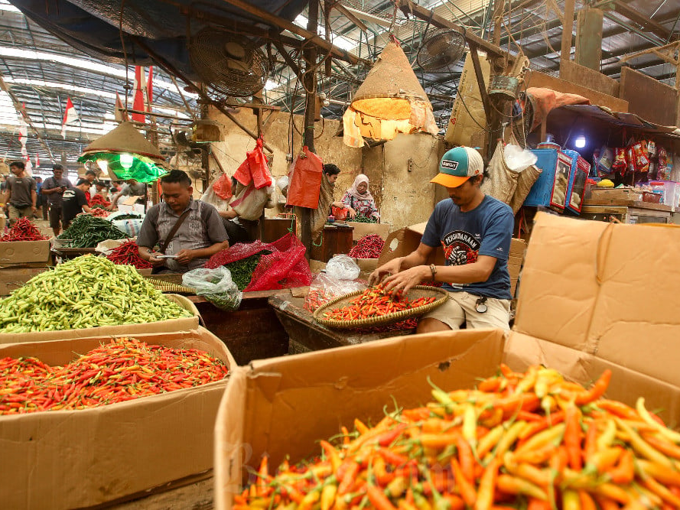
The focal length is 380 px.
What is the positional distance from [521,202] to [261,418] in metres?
5.82

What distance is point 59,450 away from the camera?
178 cm

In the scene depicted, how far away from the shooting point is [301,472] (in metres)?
1.16

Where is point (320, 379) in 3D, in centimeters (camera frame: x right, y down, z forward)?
(-7, 40, 123)

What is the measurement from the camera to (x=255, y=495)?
1039 millimetres

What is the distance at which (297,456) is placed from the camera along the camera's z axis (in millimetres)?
1276

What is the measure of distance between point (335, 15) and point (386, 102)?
21.9 ft

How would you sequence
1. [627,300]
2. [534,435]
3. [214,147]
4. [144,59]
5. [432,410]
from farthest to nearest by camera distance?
1. [214,147]
2. [144,59]
3. [627,300]
4. [432,410]
5. [534,435]

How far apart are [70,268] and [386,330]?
258 centimetres

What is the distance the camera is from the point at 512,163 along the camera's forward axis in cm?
572

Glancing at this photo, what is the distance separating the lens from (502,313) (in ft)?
9.35

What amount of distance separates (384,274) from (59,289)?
2.51m

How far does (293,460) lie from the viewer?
1268 mm

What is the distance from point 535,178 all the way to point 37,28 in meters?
15.1

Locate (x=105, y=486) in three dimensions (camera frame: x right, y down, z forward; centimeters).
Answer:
(-117, 115, 188)

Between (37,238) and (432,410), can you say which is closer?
(432,410)

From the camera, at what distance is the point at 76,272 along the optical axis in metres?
3.02

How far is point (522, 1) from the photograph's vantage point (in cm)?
737

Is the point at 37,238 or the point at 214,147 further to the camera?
the point at 214,147

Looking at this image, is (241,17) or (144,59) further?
(144,59)

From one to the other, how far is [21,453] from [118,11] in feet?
15.0

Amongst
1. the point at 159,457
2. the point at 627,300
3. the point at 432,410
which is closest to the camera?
the point at 432,410

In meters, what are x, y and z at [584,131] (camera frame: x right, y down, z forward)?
(4.68, -2.37, 7.33)
